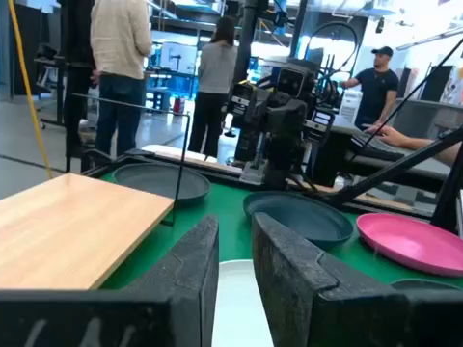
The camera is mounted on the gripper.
**Question:** What is the fingertip distance to the plank at (47,240), in cm?
**Answer:** Roughly 32.5 centimeters.

**Question:** Estimate the left/right move needed to align the gripper with the white plate at (240,322). Use cm.
**Answer:** Roughly 2.7 centimeters to the right for the white plate at (240,322).

**Question:** From the fingertips, how far forward (along the gripper axis) is the white plate at (240,322), in cm?
**Answer:** 17.2 centimeters in the pointing direction.

